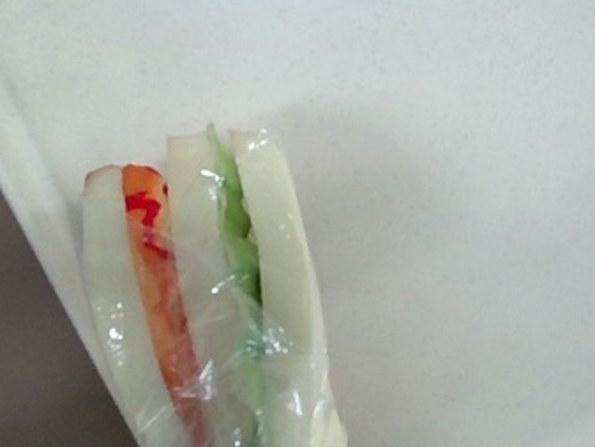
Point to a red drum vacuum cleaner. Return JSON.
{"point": null}

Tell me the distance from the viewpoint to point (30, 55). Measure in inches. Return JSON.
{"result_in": 8.0}

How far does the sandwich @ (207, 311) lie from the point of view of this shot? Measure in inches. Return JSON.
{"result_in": 5.8}

